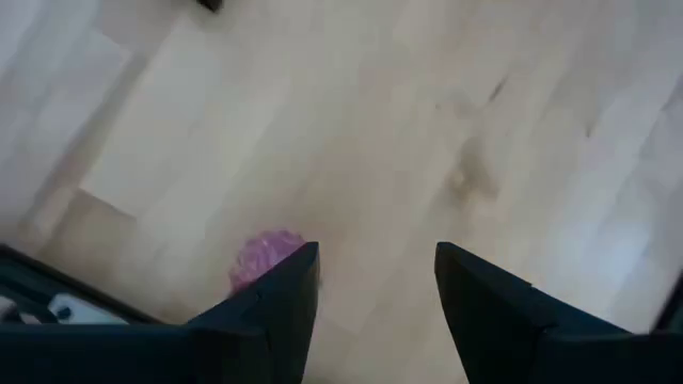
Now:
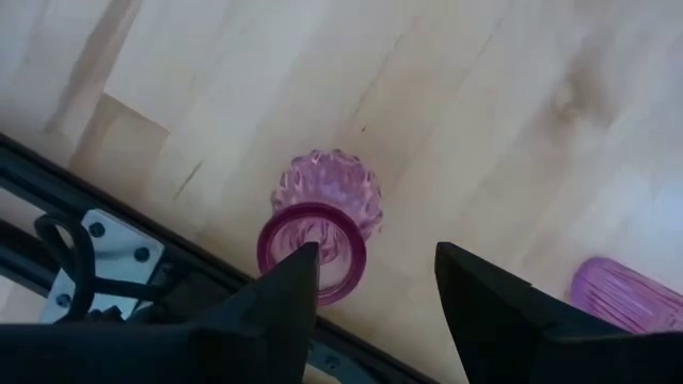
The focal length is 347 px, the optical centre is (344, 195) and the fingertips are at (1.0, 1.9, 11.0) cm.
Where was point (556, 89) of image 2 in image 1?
[452, 173]
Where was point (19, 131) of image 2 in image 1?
out of view
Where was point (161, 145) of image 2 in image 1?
[129, 233]
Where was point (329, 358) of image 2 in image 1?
out of view
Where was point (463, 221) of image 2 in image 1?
[393, 281]
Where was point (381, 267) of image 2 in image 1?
[330, 325]
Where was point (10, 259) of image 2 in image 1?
out of view
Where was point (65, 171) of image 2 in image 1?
[36, 261]
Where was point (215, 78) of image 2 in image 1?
[179, 175]
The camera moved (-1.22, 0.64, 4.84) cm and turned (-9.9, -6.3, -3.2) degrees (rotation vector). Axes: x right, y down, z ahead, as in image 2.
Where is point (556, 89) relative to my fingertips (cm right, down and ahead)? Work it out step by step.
In image 1: (452, 173)
Lens distortion: small
Without the rotation = (452, 173) rotated by (9.9, 6.3, 3.2) degrees = (502, 117)
Shift in x = 502 - 556 = -54 px
Pixels from centre = 502 - 344 = 158 px
Depth = (focal length × move right - pixels from centre × move ahead) / shift = (347 × (-1.22) - 158 × 4.84) / (-54) = (-423.34 - 764.72) / (-54) = -1188.06 / (-54) = 22.0 cm
Right of the camera ≈ 13.6 cm
Down from the camera ≈ -6.9 cm
From the fingertips = (right, down, depth) - fingertips = (13.6, -6.9, 22.0) - (1.0, 1.9, 11.0) = (12.6, -8.8, 11.0) cm
Is that point where the fingertips would close? no
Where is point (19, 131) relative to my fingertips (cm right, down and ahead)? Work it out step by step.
In image 1: out of view, so can't triangulate
Depth ≈ 22.1 cm
Right of the camera ≈ -21.0 cm
Down from the camera ≈ -4.1 cm
From the fingertips = (right, down, depth) - fingertips = (-21.0, -4.1, 22.1) - (1.0, 1.9, 11.0) = (-22.0, -6.0, 11.1) cm
Is that point where the fingertips would close? no
